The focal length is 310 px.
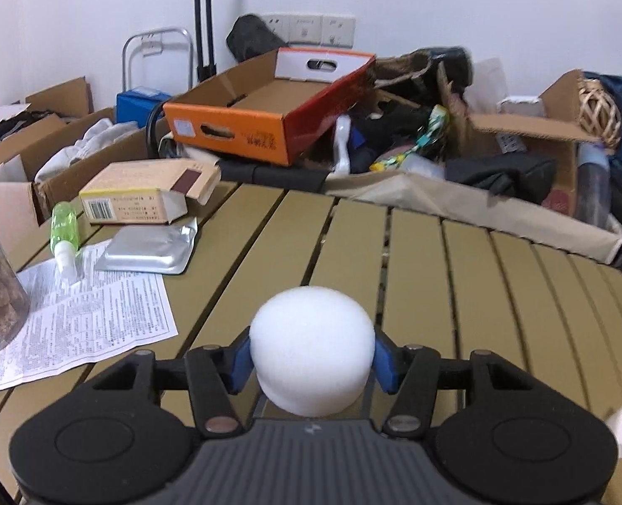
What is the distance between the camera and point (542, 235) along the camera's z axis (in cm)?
30.9

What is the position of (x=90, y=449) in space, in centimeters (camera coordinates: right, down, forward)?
(-4.4, 3.9, 4.0)

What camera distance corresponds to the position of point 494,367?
0.08 m

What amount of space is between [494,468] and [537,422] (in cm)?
1.9

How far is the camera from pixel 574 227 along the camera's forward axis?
1.005 ft

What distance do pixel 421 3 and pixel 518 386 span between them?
33.81 inches

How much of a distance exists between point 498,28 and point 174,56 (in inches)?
36.64

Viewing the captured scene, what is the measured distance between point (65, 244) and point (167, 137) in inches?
11.81

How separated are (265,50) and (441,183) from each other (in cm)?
56.2

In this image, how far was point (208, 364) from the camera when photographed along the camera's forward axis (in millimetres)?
86

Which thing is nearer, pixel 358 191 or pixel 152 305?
pixel 152 305

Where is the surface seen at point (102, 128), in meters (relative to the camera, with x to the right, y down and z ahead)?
(-0.542, -0.324, 0.631)

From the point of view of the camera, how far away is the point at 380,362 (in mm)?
114

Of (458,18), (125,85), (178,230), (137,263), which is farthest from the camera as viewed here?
(125,85)

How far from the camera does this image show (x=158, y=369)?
0.282 ft

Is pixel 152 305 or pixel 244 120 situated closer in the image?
pixel 152 305

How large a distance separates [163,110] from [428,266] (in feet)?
1.55

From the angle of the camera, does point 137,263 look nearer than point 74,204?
Yes

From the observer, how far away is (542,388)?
5.9cm

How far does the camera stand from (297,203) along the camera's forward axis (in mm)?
335

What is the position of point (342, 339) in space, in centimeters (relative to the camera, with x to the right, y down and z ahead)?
(1.2, 3.3, 11.5)

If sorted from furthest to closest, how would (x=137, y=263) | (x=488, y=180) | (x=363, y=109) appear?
(x=363, y=109) > (x=488, y=180) > (x=137, y=263)

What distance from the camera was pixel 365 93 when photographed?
0.51 meters
